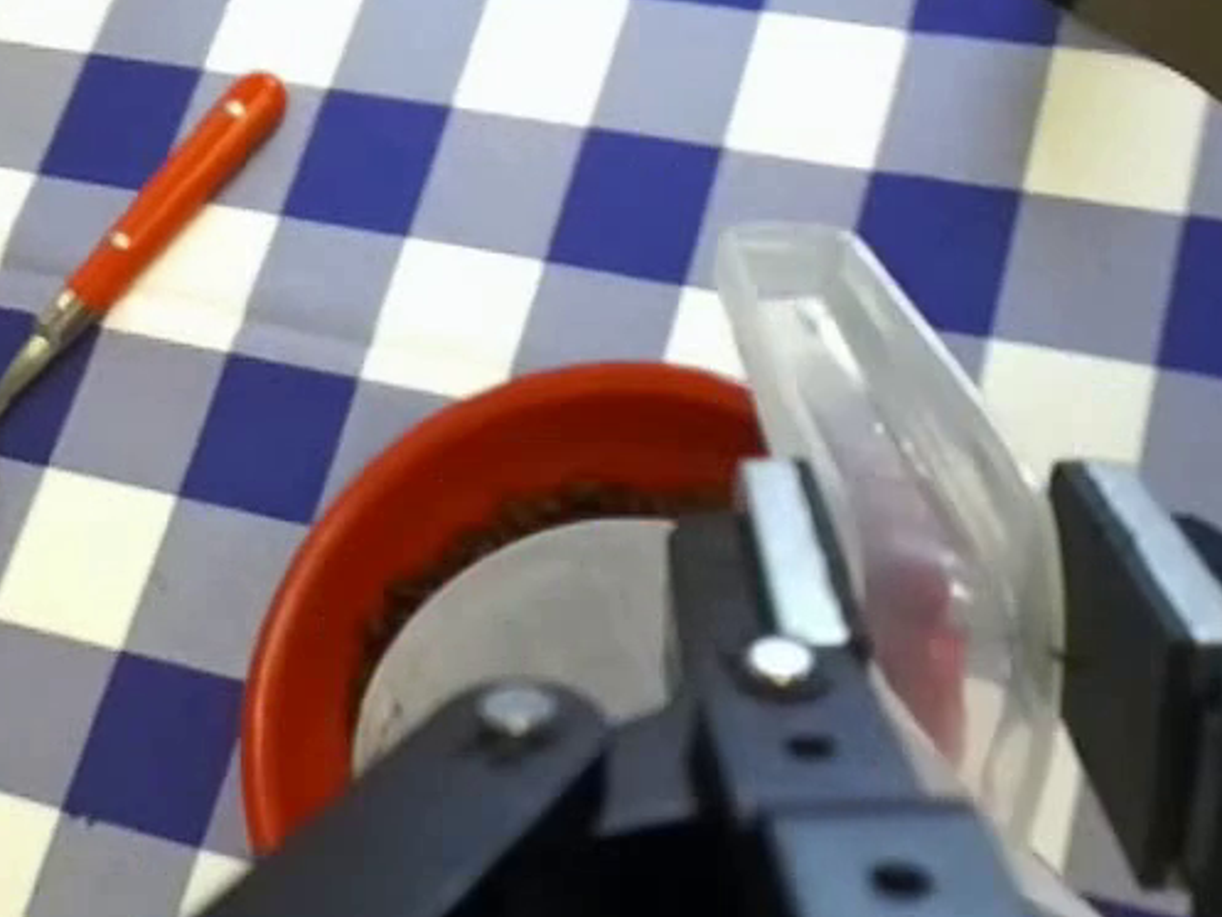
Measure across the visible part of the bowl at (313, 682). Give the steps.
Physical size: about 13.2 cm
Edges: (243, 714), (694, 369)
Size in pixels = sqrt((694 - 243)^2 + (714 - 369)^2) = 568 px
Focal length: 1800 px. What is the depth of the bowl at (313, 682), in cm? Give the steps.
Distance from the camera = focal length * physical size / size in pixels = 1800 * 13.2 / 568 = 41.8 cm
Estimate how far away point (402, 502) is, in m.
0.430
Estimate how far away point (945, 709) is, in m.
0.170
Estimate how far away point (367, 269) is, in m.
0.518
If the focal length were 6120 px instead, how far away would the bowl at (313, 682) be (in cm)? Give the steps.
Distance from the camera = focal length * physical size / size in pixels = 6120 * 13.2 / 568 = 142.2 cm
